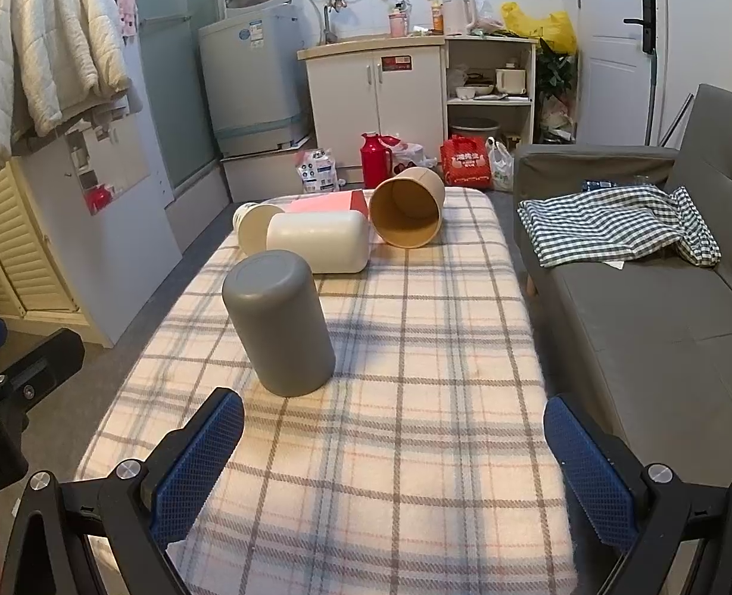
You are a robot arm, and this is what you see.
range offset the spot at pixel (x=173, y=25) behind the spot at pixel (x=451, y=453):
105 centimeters.
the spot at pixel (x=569, y=102) z distance from camera:
169 centimeters.
camera depth of the spot at pixel (x=586, y=432):
8 centimeters.
camera range gap the spot at pixel (x=501, y=246) over the spot at pixel (x=475, y=373):
14 centimeters.
the spot at pixel (x=642, y=518) camera range:
5 centimeters.
true distance the spot at pixel (x=475, y=373) to the spot at pixel (x=642, y=518):
24 centimeters.
